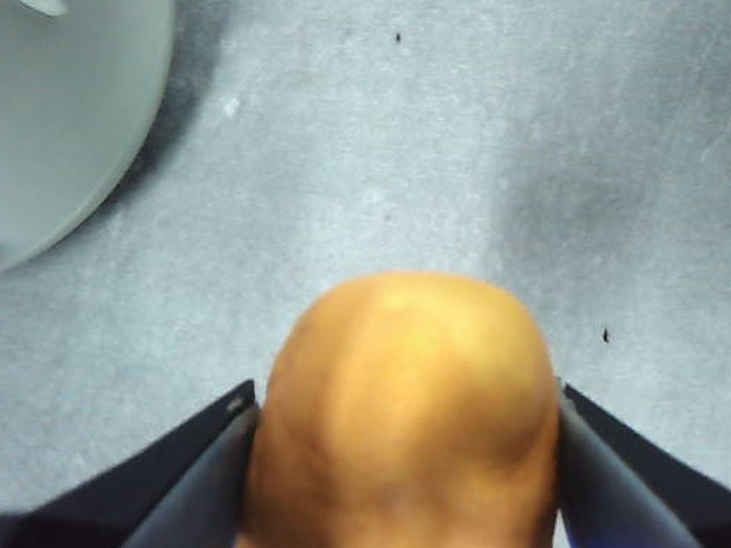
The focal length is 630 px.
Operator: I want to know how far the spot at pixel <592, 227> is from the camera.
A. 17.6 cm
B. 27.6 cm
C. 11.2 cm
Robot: B. 27.6 cm
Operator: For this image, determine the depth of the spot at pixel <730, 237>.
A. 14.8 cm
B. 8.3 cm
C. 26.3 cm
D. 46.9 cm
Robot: C. 26.3 cm
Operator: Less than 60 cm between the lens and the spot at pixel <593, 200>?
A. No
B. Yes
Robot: B. Yes
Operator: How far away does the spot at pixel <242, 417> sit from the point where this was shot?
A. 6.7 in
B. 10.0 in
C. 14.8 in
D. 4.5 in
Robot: D. 4.5 in
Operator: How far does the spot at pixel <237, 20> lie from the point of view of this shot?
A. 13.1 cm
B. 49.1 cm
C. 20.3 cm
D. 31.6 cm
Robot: D. 31.6 cm
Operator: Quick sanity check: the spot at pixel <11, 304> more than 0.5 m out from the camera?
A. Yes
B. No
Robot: B. No
